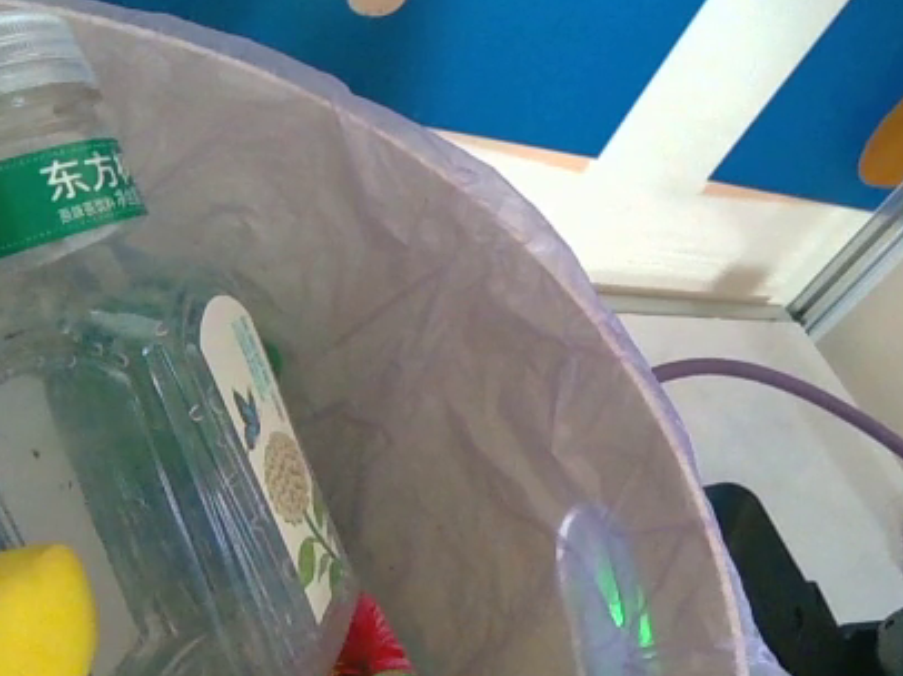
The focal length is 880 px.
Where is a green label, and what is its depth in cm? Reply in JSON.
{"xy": [7, 207], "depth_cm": 17.8}
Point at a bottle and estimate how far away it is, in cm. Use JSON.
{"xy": [112, 414], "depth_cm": 17.6}
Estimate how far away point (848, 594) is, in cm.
66.1
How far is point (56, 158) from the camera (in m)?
0.182
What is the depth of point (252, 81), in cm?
23.9
